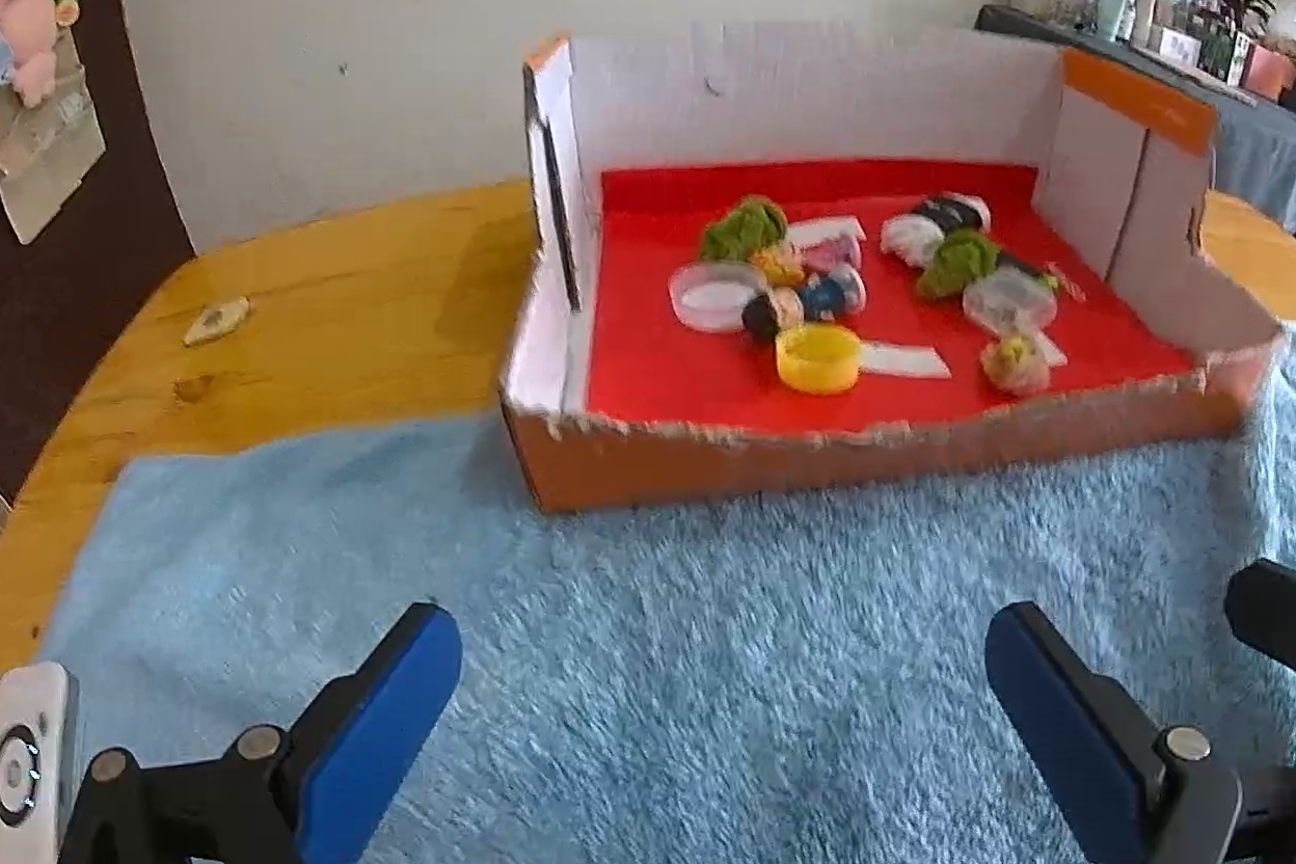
how far away is the orange cardboard box from the camera in this shot
a) 541 mm
b) 258 mm
c) 2381 mm
d) 1135 mm
=> b
teleop here, will the yellow cap fit between the pads at 17 mm open?
a) Yes
b) No
=> b
What's the z-distance of the yellow cap from the camera?
a) 232 mm
b) 494 mm
c) 51 mm
d) 109 mm
=> a
Guess how far the blue towel at pixel 723,789 is from the lens.
a) 131 mm
b) 485 mm
c) 252 mm
=> a
